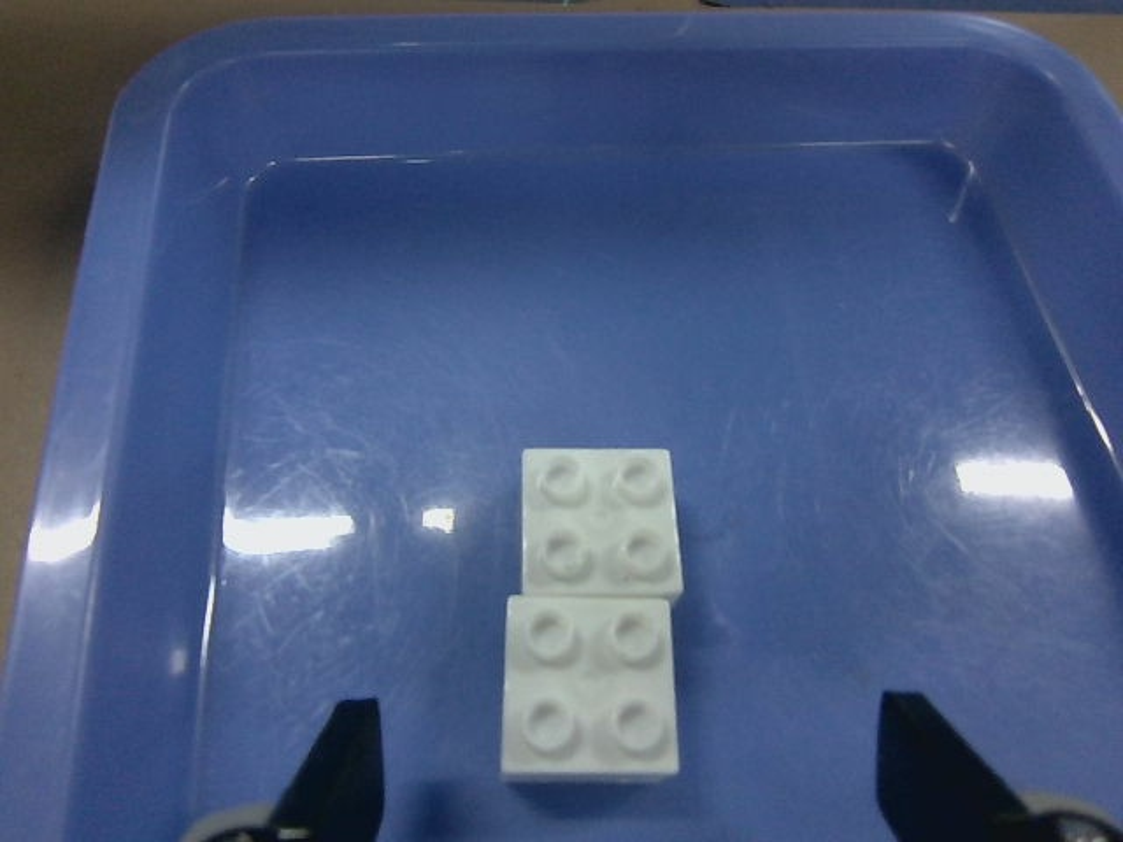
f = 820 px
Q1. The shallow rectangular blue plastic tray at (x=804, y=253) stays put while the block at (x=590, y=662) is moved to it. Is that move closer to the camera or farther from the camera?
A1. Farther.

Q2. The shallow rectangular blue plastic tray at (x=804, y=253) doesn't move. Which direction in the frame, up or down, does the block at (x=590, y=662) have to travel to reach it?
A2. Up.

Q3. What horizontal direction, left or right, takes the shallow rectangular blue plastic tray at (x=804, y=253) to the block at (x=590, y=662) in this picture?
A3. Left.

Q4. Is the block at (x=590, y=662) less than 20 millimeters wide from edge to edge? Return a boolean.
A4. False

